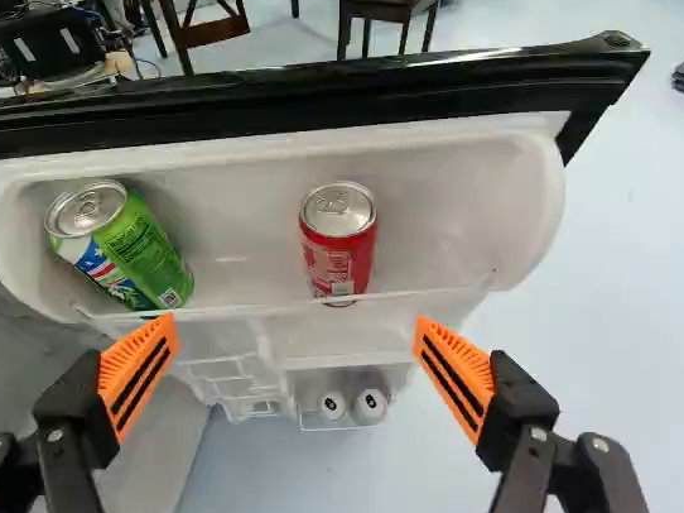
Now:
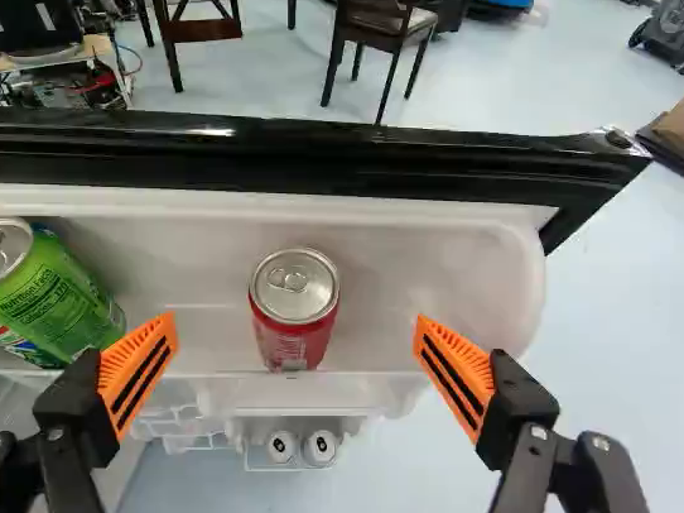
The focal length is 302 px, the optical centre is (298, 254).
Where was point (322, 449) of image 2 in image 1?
[372, 406]
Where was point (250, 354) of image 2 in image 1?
[301, 290]
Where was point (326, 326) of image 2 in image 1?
[368, 242]
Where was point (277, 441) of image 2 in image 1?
[328, 400]
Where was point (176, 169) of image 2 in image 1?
[233, 118]
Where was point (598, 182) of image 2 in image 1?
[602, 80]
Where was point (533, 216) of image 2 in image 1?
[548, 124]
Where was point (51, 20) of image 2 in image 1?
[75, 43]
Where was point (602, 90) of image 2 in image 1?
[633, 30]
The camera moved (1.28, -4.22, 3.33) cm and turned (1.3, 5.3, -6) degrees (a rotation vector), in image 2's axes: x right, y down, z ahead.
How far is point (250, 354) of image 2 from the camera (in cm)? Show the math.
In image 1: (301, 290)
Lens distortion: small
Without the rotation = (301, 290) rotated by (-1.3, -5.3, 6) degrees = (269, 296)
Disparity in y = 296 - 354 = -58 px
Pixels from centre = 296 - 254 = 42 px
Depth = (focal length * move down - pixels from centre * move ahead) / disparity = (302 * (-4.22) - 42 * 3.33) / (-58) = (-1274.44 - 139.86) / (-58) = -1414.3 / (-58) = 24.4 cm
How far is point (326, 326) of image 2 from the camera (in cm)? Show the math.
In image 1: (368, 242)
Lens distortion: small
Without the rotation = (368, 242) rotated by (-1.3, -5.3, 6) degrees = (340, 255)
Disparity in y = 255 - 326 = -71 px
Pixels from centre = 255 - 254 = 1 px
Depth = (focal length * move down - pixels from centre * move ahead) / disparity = (302 * (-4.22) - 1 * 3.33) / (-71) = (-1274.44 - 3.33) / (-71) = -1277.77 / (-71) = 18.0 cm
